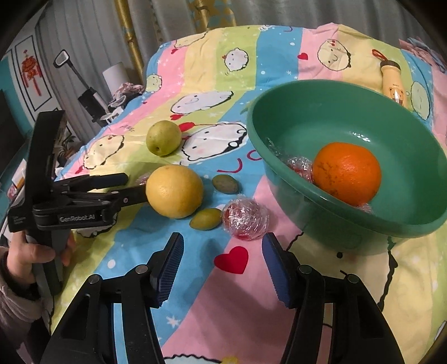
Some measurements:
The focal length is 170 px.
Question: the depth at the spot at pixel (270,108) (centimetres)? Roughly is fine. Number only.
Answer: 16

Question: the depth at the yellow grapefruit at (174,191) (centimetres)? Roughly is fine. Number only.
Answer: 14

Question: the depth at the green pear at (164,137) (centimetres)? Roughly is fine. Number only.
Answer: 23

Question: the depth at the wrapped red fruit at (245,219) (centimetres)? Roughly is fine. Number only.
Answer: 13

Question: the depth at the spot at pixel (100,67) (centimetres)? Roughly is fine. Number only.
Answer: 88

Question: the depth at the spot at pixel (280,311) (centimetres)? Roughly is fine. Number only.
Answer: 9

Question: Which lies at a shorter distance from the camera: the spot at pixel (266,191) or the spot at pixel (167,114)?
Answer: spot at pixel (266,191)

